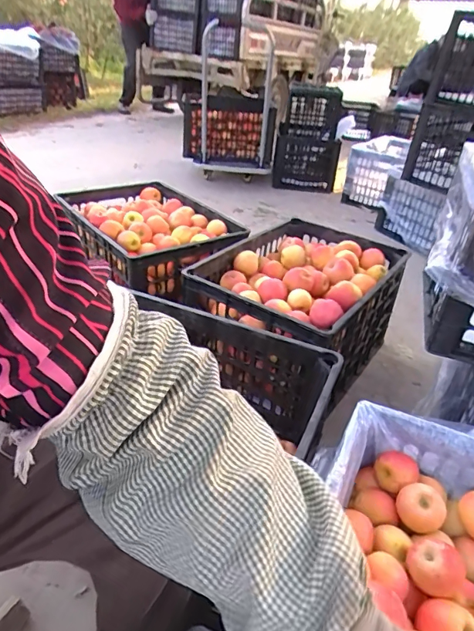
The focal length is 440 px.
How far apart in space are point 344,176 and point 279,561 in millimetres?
2221

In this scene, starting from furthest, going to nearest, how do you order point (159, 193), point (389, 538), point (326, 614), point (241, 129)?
point (241, 129) > point (159, 193) > point (389, 538) > point (326, 614)

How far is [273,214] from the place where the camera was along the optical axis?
2.09 m

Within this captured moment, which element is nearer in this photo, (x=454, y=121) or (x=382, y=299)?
(x=382, y=299)

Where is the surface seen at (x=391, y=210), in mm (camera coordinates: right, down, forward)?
(667, -451, 1894)

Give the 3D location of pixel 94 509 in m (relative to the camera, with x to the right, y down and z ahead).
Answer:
(-0.094, 0.129, 0.291)

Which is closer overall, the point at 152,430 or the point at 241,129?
the point at 152,430

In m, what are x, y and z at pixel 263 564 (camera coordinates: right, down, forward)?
(0.015, 0.143, 0.252)

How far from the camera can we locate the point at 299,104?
2407mm

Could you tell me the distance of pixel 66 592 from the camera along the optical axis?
63.7cm

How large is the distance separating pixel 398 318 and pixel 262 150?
4.343 feet

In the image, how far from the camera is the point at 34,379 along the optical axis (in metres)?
0.22

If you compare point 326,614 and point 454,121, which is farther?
point 454,121

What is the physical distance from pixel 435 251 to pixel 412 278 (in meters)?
0.79

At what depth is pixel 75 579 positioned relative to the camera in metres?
0.65

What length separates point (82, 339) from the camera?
0.23 meters

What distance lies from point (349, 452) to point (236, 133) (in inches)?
81.48

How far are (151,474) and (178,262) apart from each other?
821 mm

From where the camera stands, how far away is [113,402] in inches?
10.18

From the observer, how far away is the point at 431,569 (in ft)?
1.52

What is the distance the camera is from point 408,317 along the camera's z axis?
53.65 inches

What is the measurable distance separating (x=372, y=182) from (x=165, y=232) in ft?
4.38

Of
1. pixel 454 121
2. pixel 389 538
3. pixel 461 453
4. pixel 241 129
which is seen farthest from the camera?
pixel 241 129
